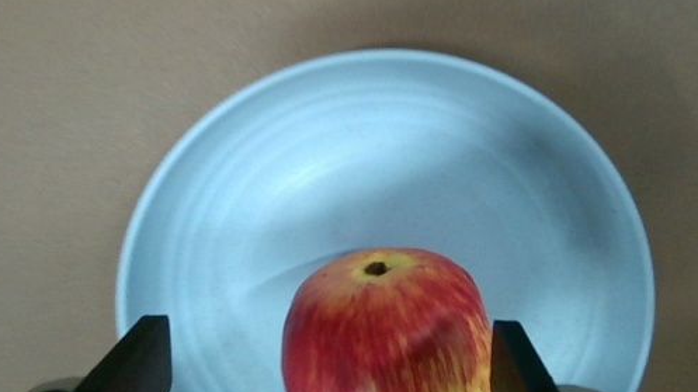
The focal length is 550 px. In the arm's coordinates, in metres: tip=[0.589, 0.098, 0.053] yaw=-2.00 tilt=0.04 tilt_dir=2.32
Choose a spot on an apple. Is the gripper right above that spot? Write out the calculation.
Apple: pixel (389, 358)
Going straight down, the gripper lands at: (332, 352)
Gap right in the picture: about 0.017 m
Gap up in the picture: about 0.003 m
Picture right, in the arm's axes = (cos(yaw), sin(yaw)) = (cos(-2.00), sin(-2.00)) = (-0.416, -0.909)
Picture up, in the arm's axes = (-sin(yaw), cos(yaw)) = (0.909, -0.416)
Move = gap right * picture right + gap up * picture up = 0.017 * (-0.416, -0.909) + 0.003 * (0.909, -0.416) = (-0.004, -0.017) m
New position = tip + move = (0.589, 0.098) + (-0.004, -0.017) = (0.585, 0.081) m
Length of the move = sqrt((-0.004)^2 + (-0.017)^2) = 0.017 m
Lined up (within 0.02 m)? 0.017 < 0.02, so yes
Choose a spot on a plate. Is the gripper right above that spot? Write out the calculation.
Plate: pixel (377, 156)
Going straight down, the gripper lands at: (332, 352)
Gap right in the picture: about 0.015 m
Gap up in the picture: about 0.052 m
Picture right, in the arm's axes = (cos(yaw), sin(yaw)) = (cos(-2.00), sin(-2.00)) = (-0.416, -0.909)
Picture up, in the arm's axes = (-sin(yaw), cos(yaw)) = (0.909, -0.416)
Move = gap right * picture right + gap up * picture up = 0.015 * (-0.416, -0.909) + 0.052 * (0.909, -0.416) = (0.041, -0.035) m
New position = tip + move = (0.589, 0.098) + (0.041, -0.035) = (0.630, 0.063) m
Length of the move = sqrt(0.041^2 + (-0.035)^2) = 0.054 m
Lined up (within 0.02 m)? 0.054 >= 0.02, so no
